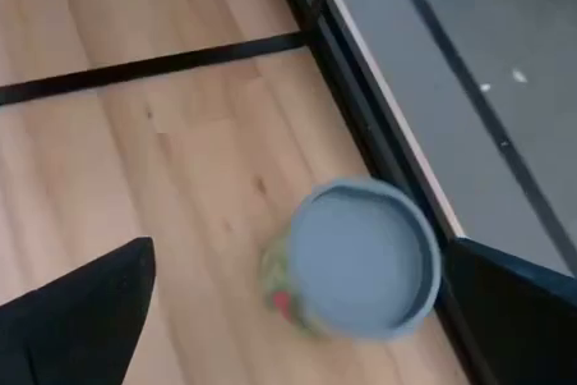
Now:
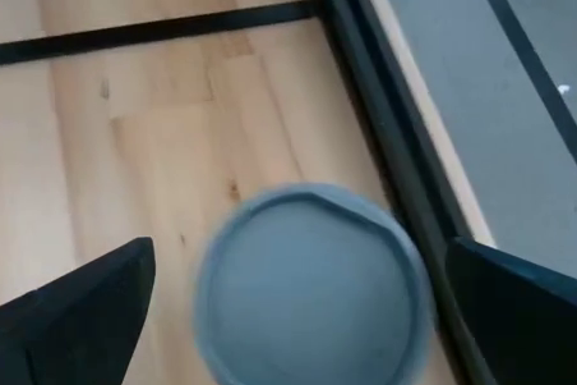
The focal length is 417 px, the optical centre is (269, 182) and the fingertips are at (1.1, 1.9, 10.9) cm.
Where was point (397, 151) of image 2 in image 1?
[381, 149]
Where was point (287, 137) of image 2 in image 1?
[297, 142]
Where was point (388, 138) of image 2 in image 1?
[375, 140]
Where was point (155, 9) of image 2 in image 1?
[178, 42]
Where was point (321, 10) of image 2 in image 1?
[310, 40]
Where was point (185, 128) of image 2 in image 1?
[217, 139]
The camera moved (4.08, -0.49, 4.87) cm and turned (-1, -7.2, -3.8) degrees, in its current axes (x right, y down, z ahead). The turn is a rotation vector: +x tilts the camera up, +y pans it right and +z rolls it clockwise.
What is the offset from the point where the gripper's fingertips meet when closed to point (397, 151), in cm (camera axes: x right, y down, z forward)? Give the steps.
Match in image 1: (381, 149)
Lens distortion: small
Without the rotation = (381, 149) rotated by (1, 7.2, 3.8) degrees = (442, 150)
Disparity in x = 442 − 397 = 45 px
Pixels from centre = 442 − 269 = 173 px
Depth = (focal length × move right − pixels from centre × move ahead) / disparity = (417 × 4.08 − 173 × 4.87) / 45 = (1701.36 − 842.51) / 45 = 858.85 / 45 = 19.1 cm
Right of the camera = (x − centre x) × depth / focal length = (397 − 269) × 19.1 / 417 = 5.9 cm
Down from the camera = (y − centre y) × depth / focal length = (151 − 182) × 19.1 / 417 = -1.4 cm
Offset = (right, down, depth) − fingertips = (5.9, -1.4, 19.1) − (1.1, 1.9, 10.9) = (4.8, -3.3, 8.2) cm
Would the fingertips close on that exact spot? no
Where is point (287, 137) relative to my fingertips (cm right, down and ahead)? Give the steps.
Match in image 1: (297, 142)
Lens distortion: small
Without the rotation = (297, 142) rotated by (1, 7.2, 3.8) degrees = (353, 138)
Disparity in x = 353 − 287 = 66 px
Pixels from centre = 353 − 269 = 84 px
Depth = (focal length × move right − pixels from centre × move ahead) / disparity = (417 × 4.08 − 84 × 4.87) / 66 = (1701.36 − 409.08) / 66 = 1292.28 / 66 = 19.6 cm
Right of the camera = (x − centre x) × depth / focal length = (287 − 269) × 19.6 / 417 = 0.8 cm
Down from the camera = (y − centre y) × depth / focal length = (137 − 182) × 19.6 / 417 = -2.1 cm
Offset = (right, down, depth) − fingertips = (0.8, -2.1, 19.6) − (1.1, 1.9, 10.9) = (-0.3, -4.0, 8.7) cm
Would the fingertips close on that exact spot? no
